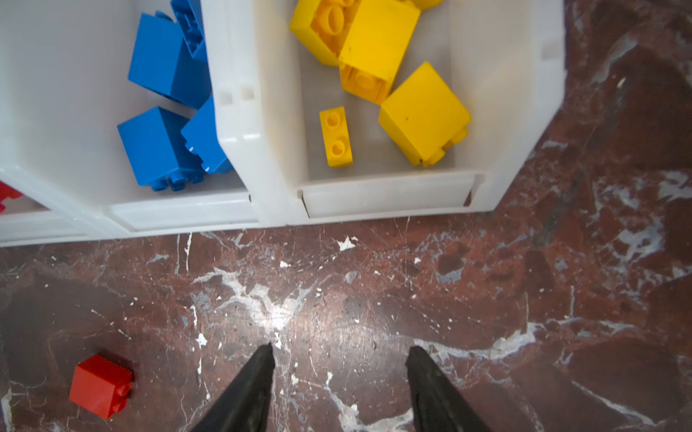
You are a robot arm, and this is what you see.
Q: If someone behind the camera can't find the small yellow plastic brick at (385, 21), should I say check to the right or left of the blue lego at (164, 165)?
A: Right
Q: Looking from the camera, should the label 'the small yellow plastic brick at (385, 21) is on the left of the blue lego at (164, 165)' be rejected?
A: Yes
Q: To hold on to the red lego at (102, 384) with a single half-width crop, which side should I cut away, left or right?
A: Right
